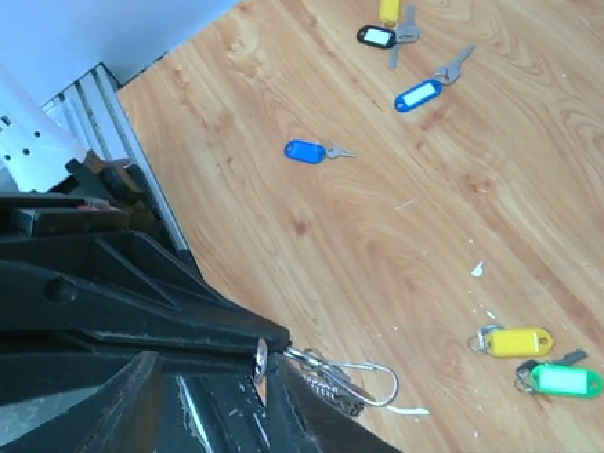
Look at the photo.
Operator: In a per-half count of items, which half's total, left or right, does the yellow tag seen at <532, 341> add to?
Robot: right
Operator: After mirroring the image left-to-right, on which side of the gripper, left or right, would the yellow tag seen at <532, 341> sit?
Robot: left
